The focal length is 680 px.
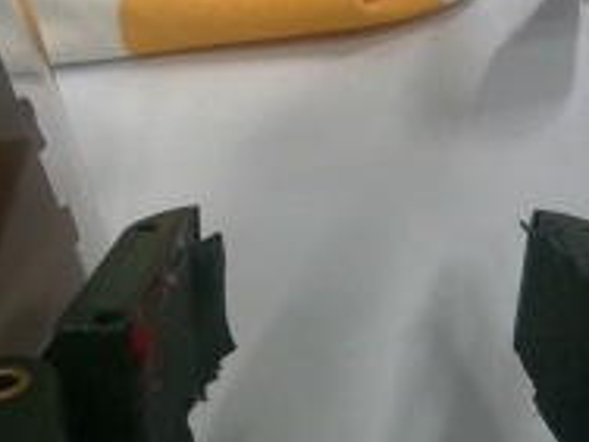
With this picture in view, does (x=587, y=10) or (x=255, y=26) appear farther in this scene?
(x=587, y=10)

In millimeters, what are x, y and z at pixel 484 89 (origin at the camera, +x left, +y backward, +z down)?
(-48, -171, -33)

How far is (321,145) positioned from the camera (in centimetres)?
15.8

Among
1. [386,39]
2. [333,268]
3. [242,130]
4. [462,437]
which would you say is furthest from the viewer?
[386,39]

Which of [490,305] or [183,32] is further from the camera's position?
[183,32]

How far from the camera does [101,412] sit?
6.5cm

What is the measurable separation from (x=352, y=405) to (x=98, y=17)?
0.108 meters

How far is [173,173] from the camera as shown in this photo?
151 mm

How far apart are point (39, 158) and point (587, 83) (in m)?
0.137

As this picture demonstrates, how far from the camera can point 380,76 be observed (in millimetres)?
173

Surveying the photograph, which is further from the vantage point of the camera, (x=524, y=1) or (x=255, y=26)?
(x=524, y=1)

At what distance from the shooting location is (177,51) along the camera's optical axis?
0.576ft

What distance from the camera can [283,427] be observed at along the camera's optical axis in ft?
0.381

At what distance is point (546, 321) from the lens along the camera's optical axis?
90mm

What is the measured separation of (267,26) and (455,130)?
2.07 inches

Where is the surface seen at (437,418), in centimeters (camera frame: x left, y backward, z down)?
(-2.5, -11.8, 3.5)

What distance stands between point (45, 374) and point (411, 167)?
10.7cm

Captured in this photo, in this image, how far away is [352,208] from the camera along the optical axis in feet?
0.480

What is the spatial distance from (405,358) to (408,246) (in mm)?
26

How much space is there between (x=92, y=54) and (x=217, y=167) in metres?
0.046

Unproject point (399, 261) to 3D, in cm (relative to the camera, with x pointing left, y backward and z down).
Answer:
(-2.1, -13.8, 0.8)

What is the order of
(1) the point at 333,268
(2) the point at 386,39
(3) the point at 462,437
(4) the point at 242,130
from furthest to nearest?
(2) the point at 386,39, (4) the point at 242,130, (1) the point at 333,268, (3) the point at 462,437

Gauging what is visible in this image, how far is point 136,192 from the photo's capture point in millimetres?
147
